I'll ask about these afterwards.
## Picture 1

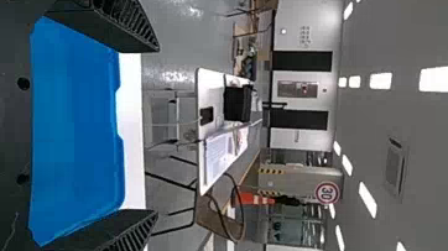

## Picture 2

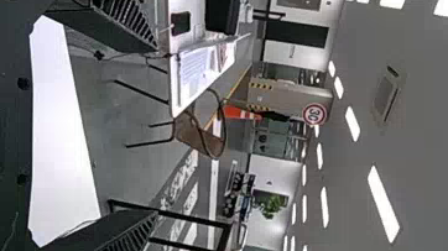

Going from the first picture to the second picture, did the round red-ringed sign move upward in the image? yes
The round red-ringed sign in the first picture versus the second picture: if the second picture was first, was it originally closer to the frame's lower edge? no
